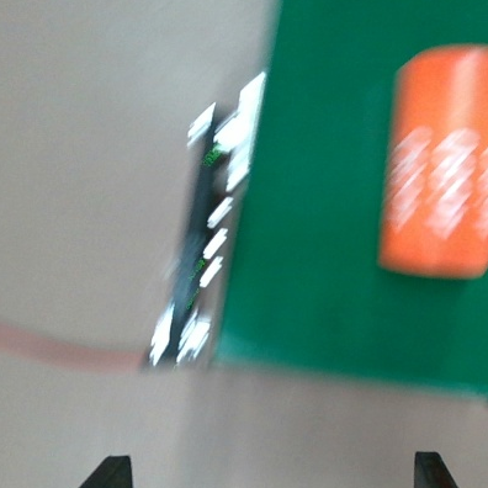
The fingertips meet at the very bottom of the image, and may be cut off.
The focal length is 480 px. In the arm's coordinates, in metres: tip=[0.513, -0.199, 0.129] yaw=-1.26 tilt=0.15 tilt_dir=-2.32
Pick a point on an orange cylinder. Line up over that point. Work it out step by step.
Orange cylinder: pixel (457, 93)
Spot straight below the gripper: (273, 334)
Offset right in the picture ≈ 0.077 m
Offset up in the picture ≈ 0.128 m
Picture right, in the arm's axes = (cos(yaw), sin(yaw)) = (cos(-1.26), sin(-1.26)) = (0.306, -0.952)
Picture up, in the arm's axes = (-sin(yaw), cos(yaw)) = (0.952, 0.306)
Move = offset right · picture right + offset up · picture up = 0.077 · (0.306, -0.952) + 0.128 · (0.952, 0.306) = (0.145, -0.034) m
New position = tip + move = (0.513, -0.199) + (0.145, -0.034) = (0.658, -0.233) m
Length of the move = √(0.145² + (-0.034)²) = 0.149 m
Already lined up (within 0.02 m)? 0.149 ≥ 0.02, so no
